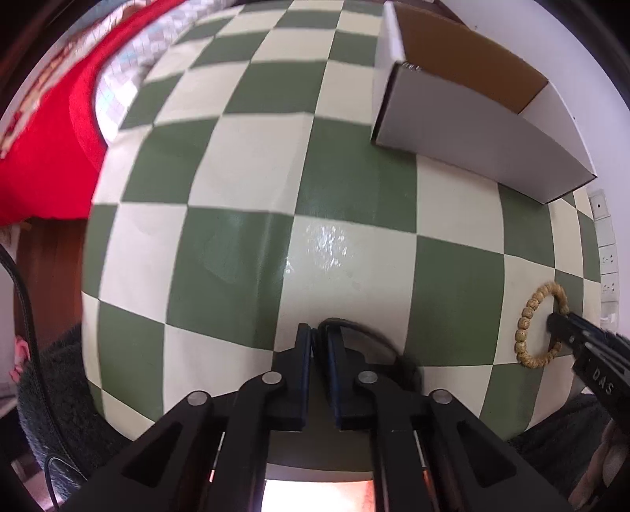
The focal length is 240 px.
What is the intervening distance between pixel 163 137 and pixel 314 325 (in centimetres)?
19.0

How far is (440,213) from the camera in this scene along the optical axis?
141mm

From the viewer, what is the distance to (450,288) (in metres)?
0.135

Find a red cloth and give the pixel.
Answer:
(43, 138)

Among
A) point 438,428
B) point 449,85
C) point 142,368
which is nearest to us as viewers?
point 438,428

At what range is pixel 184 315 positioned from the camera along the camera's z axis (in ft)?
0.435

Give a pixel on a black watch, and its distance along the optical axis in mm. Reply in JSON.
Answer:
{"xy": [362, 335], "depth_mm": 131}

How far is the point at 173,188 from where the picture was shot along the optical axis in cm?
14.4

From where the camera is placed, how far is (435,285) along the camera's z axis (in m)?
0.135

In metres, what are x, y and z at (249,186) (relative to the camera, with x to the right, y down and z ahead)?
(-0.042, -0.051, 0.143)

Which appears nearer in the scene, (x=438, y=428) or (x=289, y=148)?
(x=438, y=428)

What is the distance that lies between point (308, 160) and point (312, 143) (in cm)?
1.5

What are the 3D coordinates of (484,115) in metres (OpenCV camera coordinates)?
(0.099, -0.089, 0.095)

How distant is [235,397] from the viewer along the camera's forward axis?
0.235 ft

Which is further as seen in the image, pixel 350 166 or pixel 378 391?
pixel 350 166

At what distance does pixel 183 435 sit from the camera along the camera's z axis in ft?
0.161

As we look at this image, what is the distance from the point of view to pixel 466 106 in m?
0.095

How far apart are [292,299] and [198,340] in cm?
6.5

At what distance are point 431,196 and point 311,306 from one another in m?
0.105
